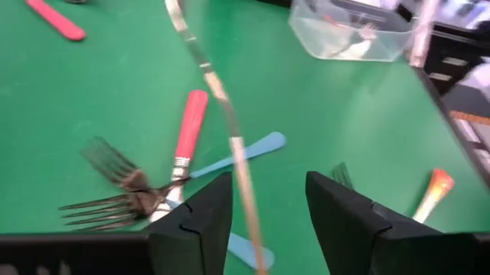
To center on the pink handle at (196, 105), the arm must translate left.
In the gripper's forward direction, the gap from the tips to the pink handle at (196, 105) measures 163 millimeters.
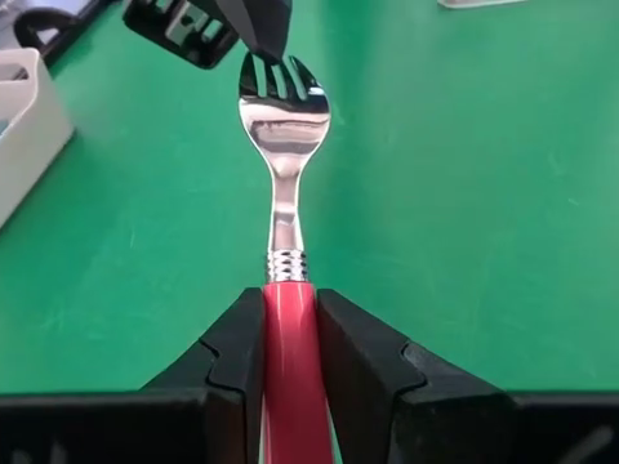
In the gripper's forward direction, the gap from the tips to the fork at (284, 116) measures 34 millimeters.
